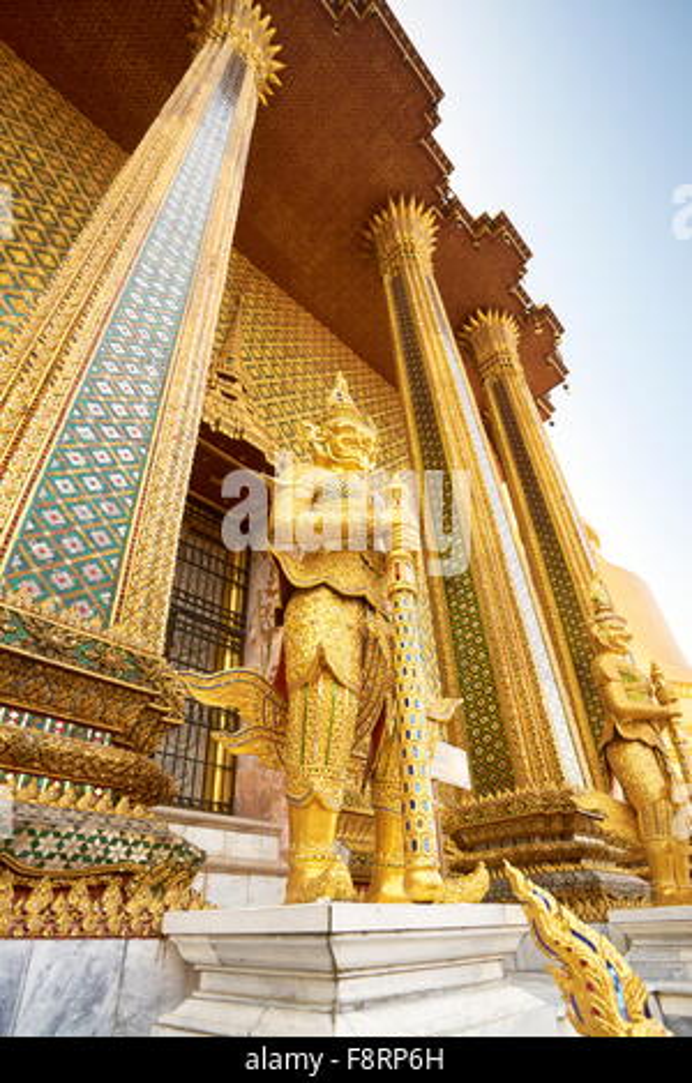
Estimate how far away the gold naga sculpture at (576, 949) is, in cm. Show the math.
Edge pixels: (509, 862), (605, 1037)
Physical size ≈ 33.7 cm
Apparent size = sqrt((605 - 509)^2 + (1037 - 862)^2) = 200 px
Focal length ≈ 570 px
Depth = focal length * physical size / apparent size = 570 * 33.7 / 200 = 96.0 cm
